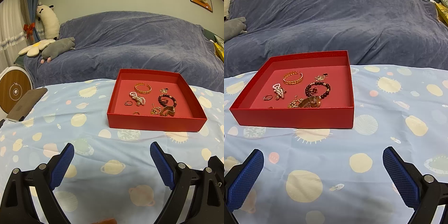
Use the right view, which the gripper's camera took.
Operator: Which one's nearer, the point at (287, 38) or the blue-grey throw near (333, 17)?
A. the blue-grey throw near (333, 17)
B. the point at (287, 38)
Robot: B
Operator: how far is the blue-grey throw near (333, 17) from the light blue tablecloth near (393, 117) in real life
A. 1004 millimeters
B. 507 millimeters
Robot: A
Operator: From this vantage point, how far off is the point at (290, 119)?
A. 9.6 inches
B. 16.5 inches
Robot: A
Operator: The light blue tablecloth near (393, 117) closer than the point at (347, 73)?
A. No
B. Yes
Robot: B
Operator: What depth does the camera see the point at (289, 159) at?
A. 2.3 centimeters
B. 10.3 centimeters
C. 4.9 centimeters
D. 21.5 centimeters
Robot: D
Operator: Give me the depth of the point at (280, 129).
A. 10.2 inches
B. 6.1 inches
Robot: A
